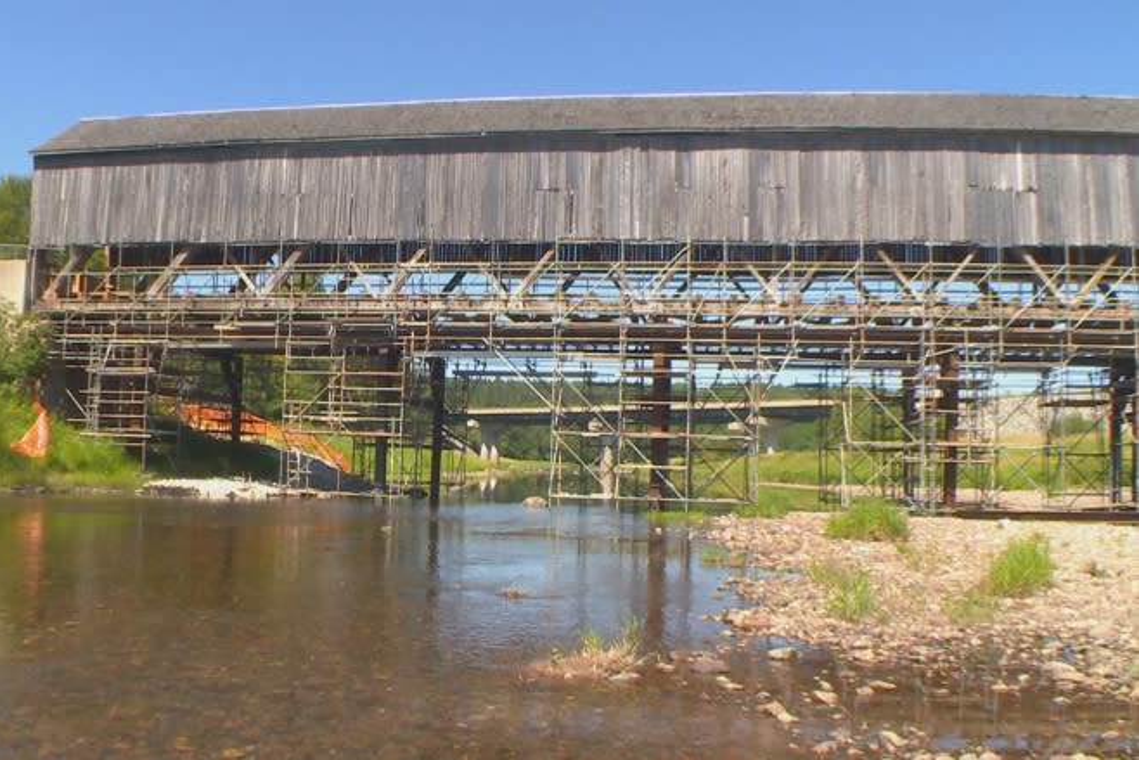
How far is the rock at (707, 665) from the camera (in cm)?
850.4
